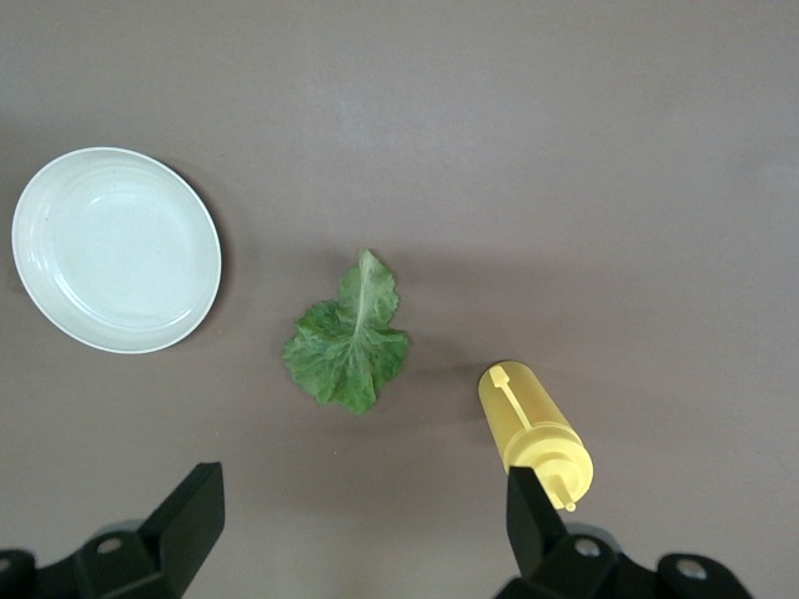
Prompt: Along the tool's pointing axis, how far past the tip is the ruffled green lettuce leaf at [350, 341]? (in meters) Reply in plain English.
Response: In the pointing direction, the distance still to close between the jaws and the ruffled green lettuce leaf at [350, 341] is 0.320 m.

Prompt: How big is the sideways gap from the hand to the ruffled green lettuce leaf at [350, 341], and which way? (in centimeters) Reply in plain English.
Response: The lateral offset of the ruffled green lettuce leaf at [350, 341] from the gripper fingertips is 3.8 cm to the left.

